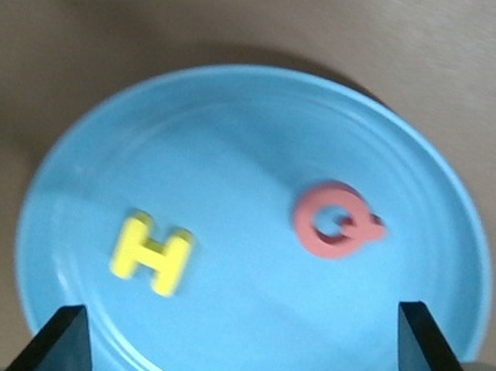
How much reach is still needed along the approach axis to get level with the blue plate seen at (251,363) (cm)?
8.0 centimeters
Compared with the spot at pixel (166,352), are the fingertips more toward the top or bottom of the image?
top
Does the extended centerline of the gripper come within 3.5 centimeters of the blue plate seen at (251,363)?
no
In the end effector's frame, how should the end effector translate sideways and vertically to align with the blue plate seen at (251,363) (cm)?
left 0.2 centimeters and down 6.7 centimeters
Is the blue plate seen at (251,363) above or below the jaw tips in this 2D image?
below
